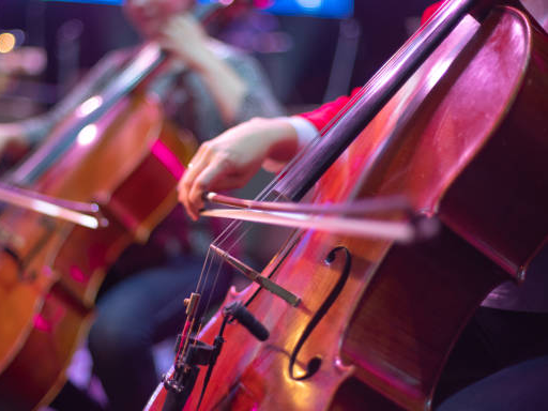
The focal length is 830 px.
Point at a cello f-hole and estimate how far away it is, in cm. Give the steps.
Position in the image: (320, 315)
Edges: (297, 380), (347, 248)
Apparent span = sqrt((347 - 297)^2 + (380 - 248)^2) = 141 px
Physical span ≈ 13.2 cm
Distance = focal length * physical span / apparent span = 830 * 13.2 / 141 = 77.7 cm
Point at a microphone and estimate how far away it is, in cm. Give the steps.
Position in the image: (246, 320)
Edges: (229, 305), (268, 337)
Apparent span = sqrt((268 - 229)^2 + (337 - 305)^2) = 50 px
Physical span ≈ 4.9 cm
Distance = focal length * physical span / apparent span = 830 * 4.9 / 50 = 81.3 cm
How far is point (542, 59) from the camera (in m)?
0.778
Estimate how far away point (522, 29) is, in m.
0.784
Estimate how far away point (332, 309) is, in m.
0.792
